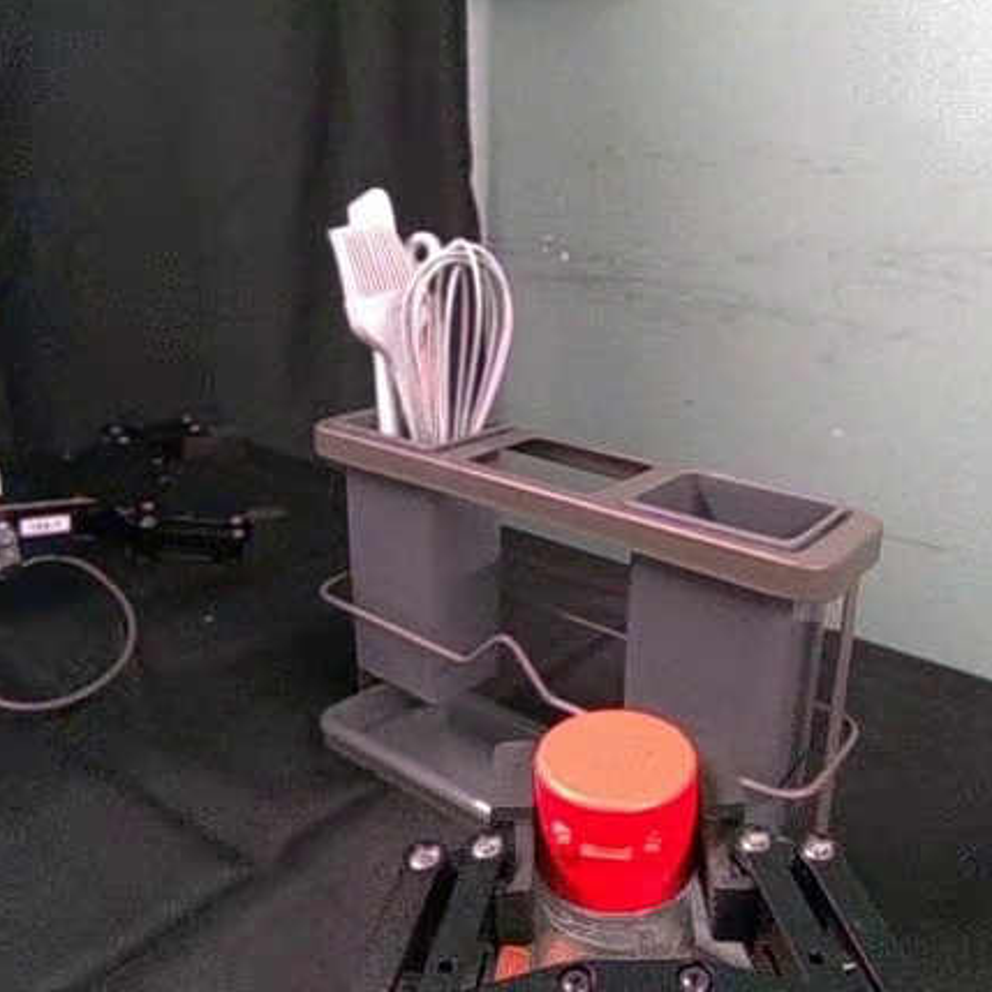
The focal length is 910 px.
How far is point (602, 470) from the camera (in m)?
0.372
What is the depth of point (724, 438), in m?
0.907
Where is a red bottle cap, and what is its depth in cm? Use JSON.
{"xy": [609, 865], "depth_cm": 13.5}
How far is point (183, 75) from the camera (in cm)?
83.1
